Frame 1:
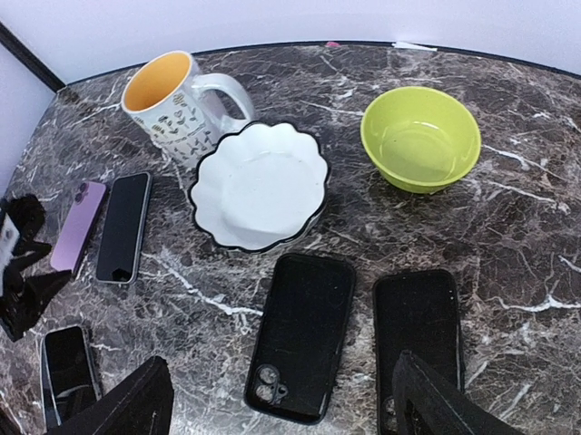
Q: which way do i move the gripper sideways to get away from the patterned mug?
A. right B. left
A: A. right
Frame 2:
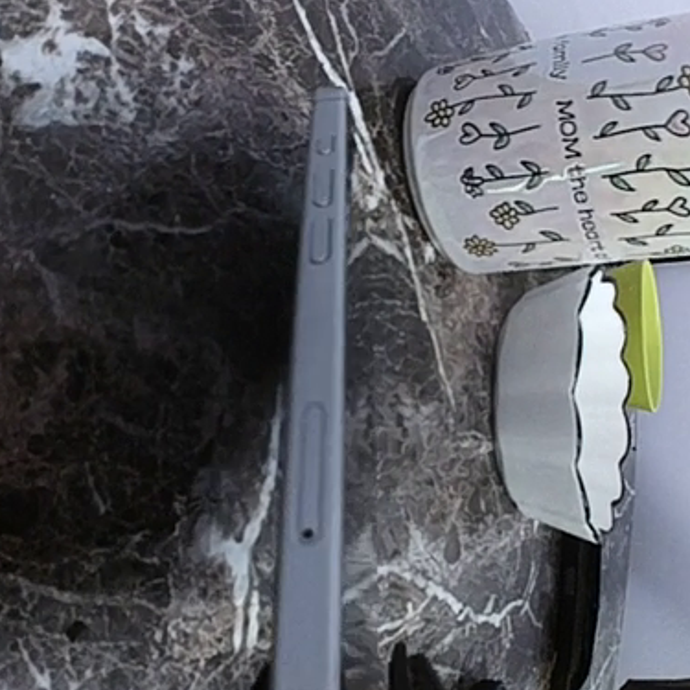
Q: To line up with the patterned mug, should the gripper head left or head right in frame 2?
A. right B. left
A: A. right
